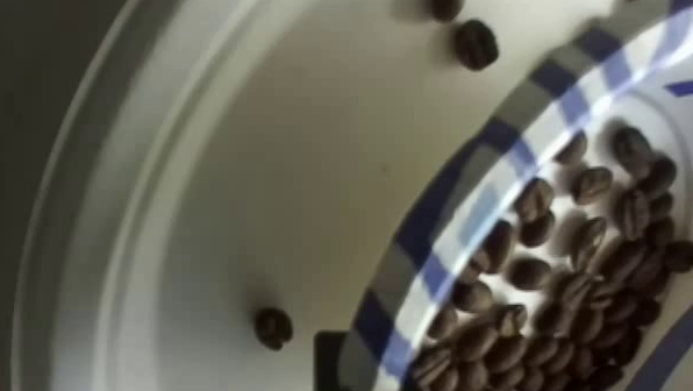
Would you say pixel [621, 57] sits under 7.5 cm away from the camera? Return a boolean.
False

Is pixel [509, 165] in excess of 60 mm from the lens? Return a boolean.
True

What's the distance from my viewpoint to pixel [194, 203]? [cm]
16.2 cm

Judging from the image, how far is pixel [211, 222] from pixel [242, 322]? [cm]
2.5 cm

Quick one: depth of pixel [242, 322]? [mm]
179 mm

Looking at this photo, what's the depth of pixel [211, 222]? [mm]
166 mm

